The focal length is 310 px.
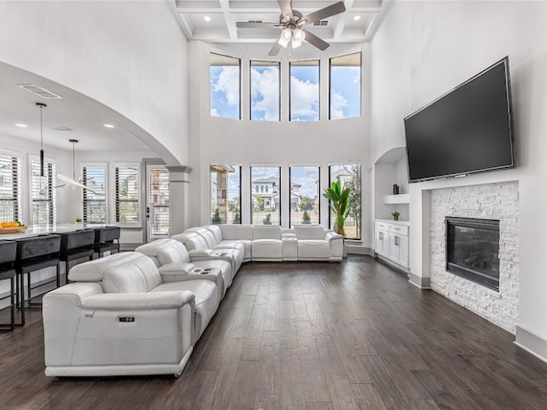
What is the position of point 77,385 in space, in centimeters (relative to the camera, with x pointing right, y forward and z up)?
(-149, 234, -137)

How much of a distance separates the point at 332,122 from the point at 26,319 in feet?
24.9

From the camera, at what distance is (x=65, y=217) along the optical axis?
30.1 feet

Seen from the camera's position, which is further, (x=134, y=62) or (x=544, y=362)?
(x=134, y=62)

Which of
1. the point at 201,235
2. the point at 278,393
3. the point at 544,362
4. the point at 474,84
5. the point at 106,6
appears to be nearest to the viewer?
the point at 278,393

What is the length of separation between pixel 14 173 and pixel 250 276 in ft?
20.3

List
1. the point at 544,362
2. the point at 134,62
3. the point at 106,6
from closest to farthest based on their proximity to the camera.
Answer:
1. the point at 544,362
2. the point at 106,6
3. the point at 134,62

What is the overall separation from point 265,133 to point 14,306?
21.5 ft

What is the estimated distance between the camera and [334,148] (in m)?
8.48

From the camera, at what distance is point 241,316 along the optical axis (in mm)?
3721

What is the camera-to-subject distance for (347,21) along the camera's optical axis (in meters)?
7.56

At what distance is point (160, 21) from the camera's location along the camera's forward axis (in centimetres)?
608

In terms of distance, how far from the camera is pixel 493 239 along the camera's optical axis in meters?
3.55

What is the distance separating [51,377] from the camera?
8.02 ft

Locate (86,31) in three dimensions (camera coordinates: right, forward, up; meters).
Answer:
(-2.29, 3.76, 2.13)

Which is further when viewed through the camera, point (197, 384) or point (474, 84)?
point (474, 84)

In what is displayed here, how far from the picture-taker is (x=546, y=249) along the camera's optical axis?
8.73 ft

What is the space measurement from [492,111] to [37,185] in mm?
9640

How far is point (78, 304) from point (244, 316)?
1869mm

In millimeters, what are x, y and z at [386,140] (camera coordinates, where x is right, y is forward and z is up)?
(2521, 6808, 1430)

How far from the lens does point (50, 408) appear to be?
207 centimetres

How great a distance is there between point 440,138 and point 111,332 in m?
4.30

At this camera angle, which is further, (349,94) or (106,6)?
(349,94)
